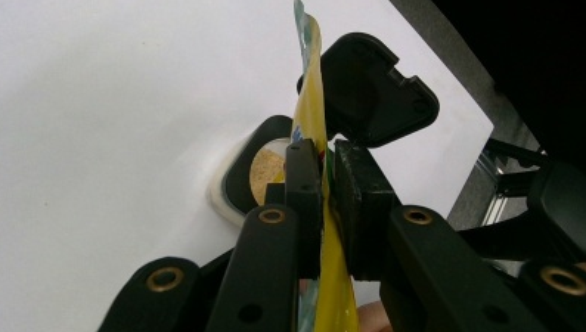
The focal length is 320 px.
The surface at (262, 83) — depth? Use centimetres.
31.1 cm
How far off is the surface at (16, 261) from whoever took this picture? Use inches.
8.6 in
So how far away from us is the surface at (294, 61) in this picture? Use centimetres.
32.9 cm
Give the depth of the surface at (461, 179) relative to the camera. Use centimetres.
40.3 cm
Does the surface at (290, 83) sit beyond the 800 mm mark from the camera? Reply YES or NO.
NO
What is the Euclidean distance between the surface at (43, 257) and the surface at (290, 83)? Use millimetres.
249 mm
